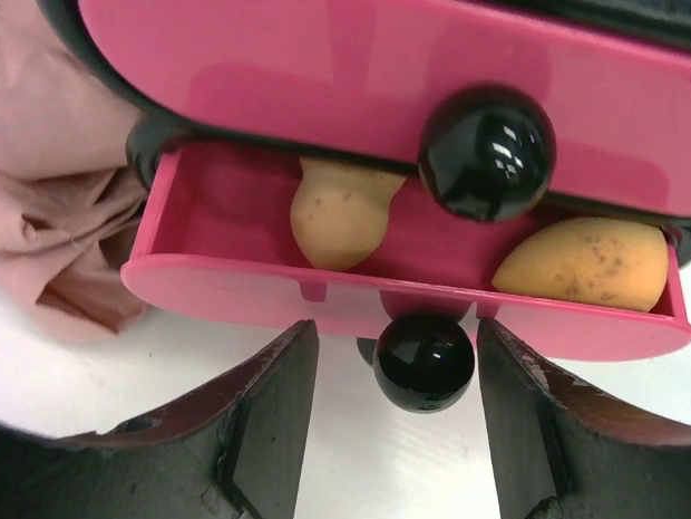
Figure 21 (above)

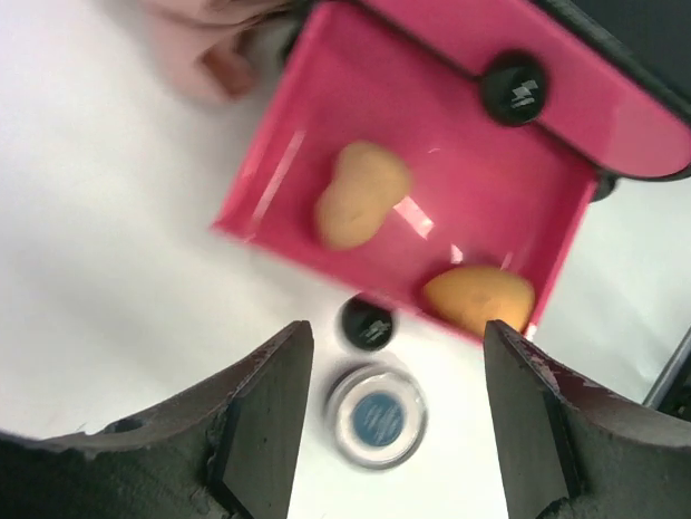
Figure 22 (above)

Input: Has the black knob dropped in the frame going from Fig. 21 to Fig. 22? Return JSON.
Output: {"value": "no"}
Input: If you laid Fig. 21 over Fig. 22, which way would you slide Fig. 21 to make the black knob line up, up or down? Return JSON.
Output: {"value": "up"}
